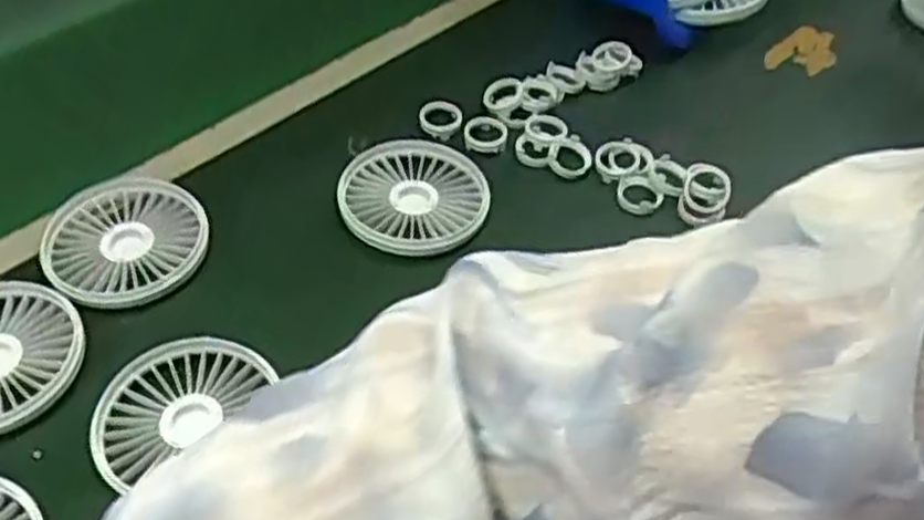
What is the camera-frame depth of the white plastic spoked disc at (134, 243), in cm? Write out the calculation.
Opposite edges: (41, 240), (209, 240)
Physical span across the line of sight ≈ 9.5 cm
Apparent span = 209 - 41 = 168 px
Focal length ≈ 880 px
Distance from the camera = focal length · physical span / apparent span = 880 · 9.5 / 168 = 49.8 cm
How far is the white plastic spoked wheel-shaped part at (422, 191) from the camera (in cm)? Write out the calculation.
Opposite edges: (336, 197), (490, 197)
Physical span across the line of sight ≈ 9.2 cm
Apparent span = 490 - 336 = 154 px
Distance from the camera = focal length · physical span / apparent span = 880 · 9.2 / 154 = 52.6 cm
